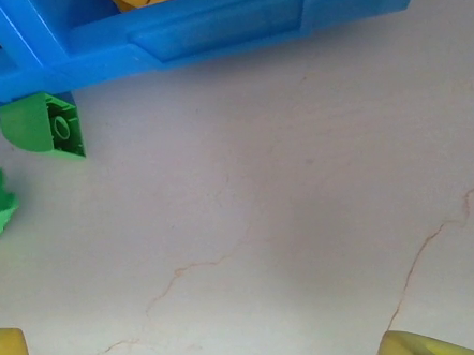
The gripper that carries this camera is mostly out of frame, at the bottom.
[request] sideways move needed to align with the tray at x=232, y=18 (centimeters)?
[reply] right 1.1 cm
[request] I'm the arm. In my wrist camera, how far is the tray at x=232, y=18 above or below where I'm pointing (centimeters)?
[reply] up 6.2 cm
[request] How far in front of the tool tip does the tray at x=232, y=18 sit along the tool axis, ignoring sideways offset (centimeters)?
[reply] ~11.5 cm
